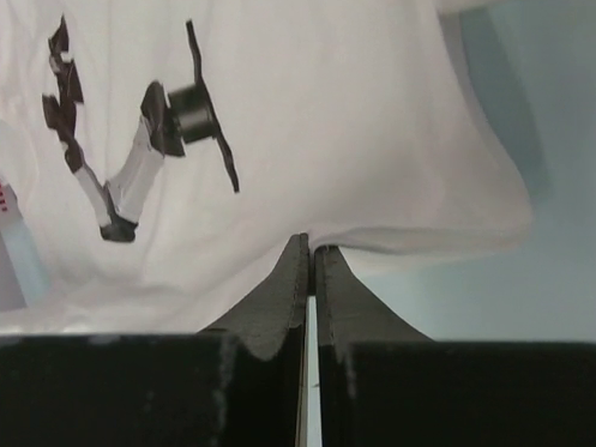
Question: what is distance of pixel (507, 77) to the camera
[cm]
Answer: ~18.2 cm.

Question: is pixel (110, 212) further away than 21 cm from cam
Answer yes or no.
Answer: Yes.

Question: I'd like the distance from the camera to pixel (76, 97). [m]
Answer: ~0.396 m.

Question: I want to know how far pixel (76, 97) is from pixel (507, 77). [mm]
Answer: ~347 mm.

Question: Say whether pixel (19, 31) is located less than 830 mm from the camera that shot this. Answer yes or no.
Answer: Yes.

